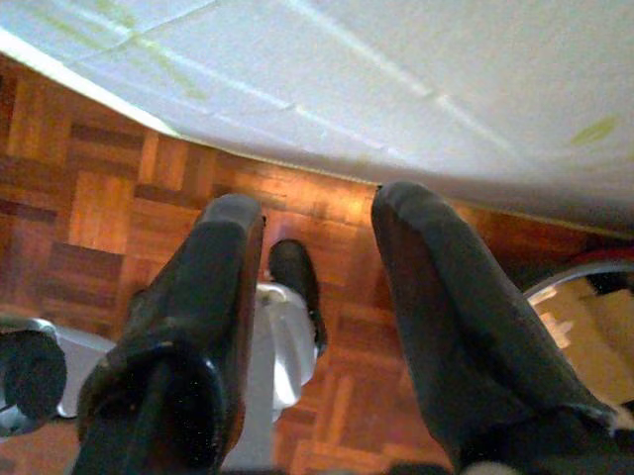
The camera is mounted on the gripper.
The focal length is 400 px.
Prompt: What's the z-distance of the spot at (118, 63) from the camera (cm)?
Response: The depth of the spot at (118, 63) is 24.2 cm.

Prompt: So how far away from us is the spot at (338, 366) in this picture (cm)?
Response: The camera is separated from the spot at (338, 366) by 68.9 cm.

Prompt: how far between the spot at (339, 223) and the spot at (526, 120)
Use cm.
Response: Between the spot at (339, 223) and the spot at (526, 120), the distance is 46.1 cm.

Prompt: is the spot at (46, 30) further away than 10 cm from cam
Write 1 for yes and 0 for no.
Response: 1

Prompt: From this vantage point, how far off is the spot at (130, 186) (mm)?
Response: The z-distance from the camera to the spot at (130, 186) is 674 mm.

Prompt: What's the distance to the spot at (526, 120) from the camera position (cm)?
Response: The distance between the lens and the spot at (526, 120) is 20.9 cm.

